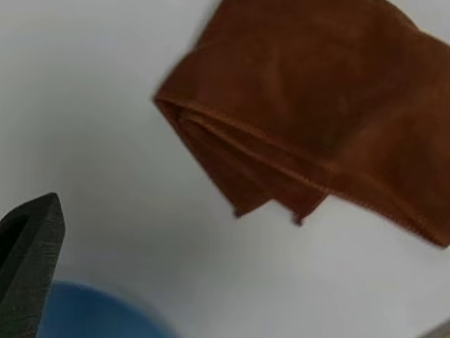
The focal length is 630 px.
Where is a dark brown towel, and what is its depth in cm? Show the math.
Pixel: (320, 102)
Edge pixels: (281, 203), (407, 18)
Size in pixels = √((407 - 281)² + (203 - 18)²) = 224 px
True size ≈ 14.3 cm
Depth = focal length · true size / size in pixels = 630 · 14.3 / 224 = 40.2 cm
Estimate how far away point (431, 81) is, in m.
0.37
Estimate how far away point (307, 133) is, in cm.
36.5
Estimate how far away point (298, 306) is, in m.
0.36
